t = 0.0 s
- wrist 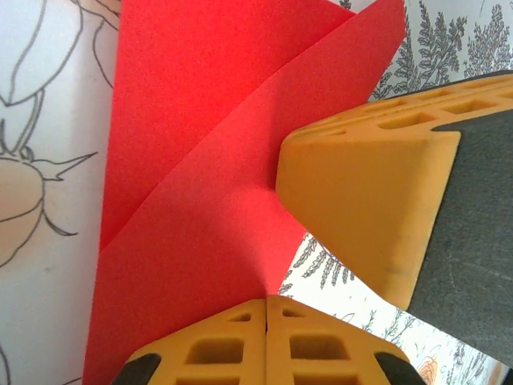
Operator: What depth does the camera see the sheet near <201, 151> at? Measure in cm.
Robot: 7.0 cm
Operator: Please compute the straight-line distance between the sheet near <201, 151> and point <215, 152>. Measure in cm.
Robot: 0.3 cm
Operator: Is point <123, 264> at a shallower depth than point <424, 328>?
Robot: Yes
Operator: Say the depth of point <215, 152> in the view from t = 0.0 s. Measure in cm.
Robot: 7.1 cm
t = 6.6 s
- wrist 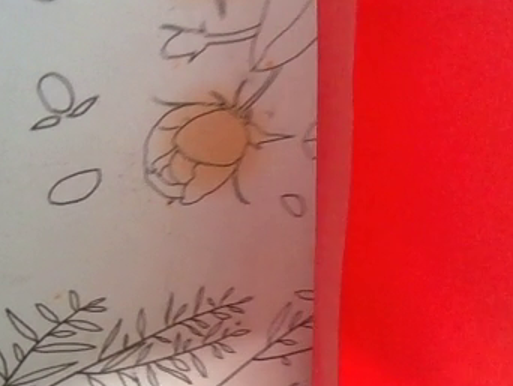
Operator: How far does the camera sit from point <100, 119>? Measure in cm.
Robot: 9.4 cm
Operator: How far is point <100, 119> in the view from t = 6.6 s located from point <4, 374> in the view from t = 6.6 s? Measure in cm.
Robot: 4.2 cm
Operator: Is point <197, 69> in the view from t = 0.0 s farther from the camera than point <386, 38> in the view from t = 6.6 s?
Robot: No
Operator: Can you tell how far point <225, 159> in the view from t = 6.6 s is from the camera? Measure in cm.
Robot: 10.5 cm
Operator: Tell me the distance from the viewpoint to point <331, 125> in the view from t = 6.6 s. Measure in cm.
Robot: 11.1 cm
